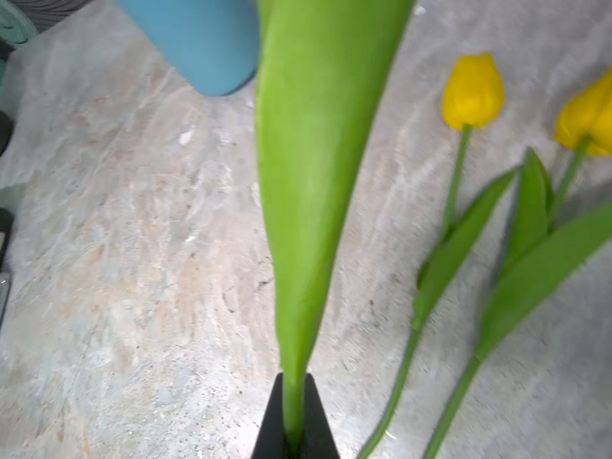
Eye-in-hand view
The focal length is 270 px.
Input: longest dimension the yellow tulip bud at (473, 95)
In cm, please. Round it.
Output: 5 centimeters.
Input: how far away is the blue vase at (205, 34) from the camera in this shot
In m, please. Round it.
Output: 0.23 meters.
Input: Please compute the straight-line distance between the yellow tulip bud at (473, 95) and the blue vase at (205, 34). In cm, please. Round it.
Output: 22 centimeters.
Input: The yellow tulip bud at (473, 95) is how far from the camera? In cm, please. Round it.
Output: 17 centimeters.
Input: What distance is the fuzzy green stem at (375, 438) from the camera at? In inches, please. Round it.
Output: 7 inches.
